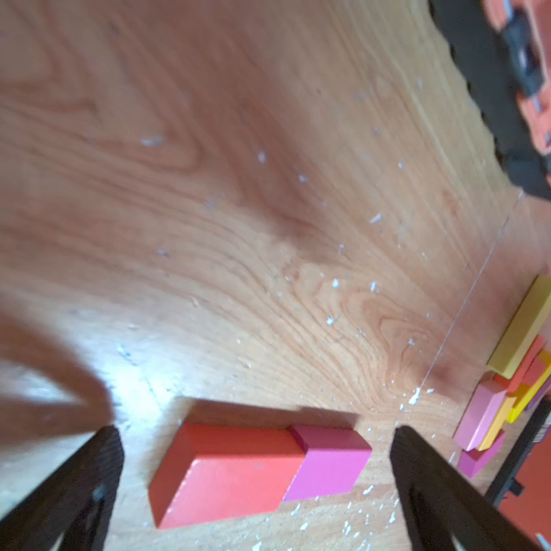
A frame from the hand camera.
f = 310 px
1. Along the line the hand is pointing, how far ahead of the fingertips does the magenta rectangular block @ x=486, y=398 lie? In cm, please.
About 13.5 centimeters.
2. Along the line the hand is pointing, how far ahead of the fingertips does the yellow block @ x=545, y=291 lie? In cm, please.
About 16.5 centimeters.
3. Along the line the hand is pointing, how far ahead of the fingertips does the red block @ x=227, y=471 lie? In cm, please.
About 0.9 centimeters.
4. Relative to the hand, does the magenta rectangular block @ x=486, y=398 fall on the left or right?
Right.
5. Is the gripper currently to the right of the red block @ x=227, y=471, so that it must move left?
Yes.
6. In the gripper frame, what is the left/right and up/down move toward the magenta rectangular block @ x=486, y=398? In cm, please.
Right: 20.9 centimeters, down: 13.7 centimeters.
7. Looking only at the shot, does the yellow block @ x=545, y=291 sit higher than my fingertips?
Yes.
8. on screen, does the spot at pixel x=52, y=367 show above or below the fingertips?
Above.
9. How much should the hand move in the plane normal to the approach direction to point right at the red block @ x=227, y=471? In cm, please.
Left: 1.0 centimeters, down: 2.9 centimeters.
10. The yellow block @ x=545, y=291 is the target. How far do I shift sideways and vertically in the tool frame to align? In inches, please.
Right: 9.8 inches, down: 2.0 inches.
